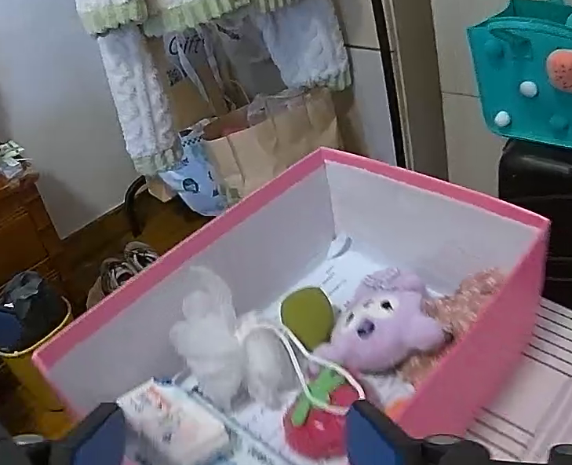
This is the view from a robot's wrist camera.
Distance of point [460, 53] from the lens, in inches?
43.7 inches
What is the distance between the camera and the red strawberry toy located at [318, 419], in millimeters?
362 millimeters
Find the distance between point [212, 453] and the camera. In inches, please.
14.3 inches
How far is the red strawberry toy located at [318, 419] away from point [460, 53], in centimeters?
94.9 centimeters
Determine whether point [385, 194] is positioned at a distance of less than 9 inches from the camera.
no
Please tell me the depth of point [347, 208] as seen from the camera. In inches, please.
19.9 inches
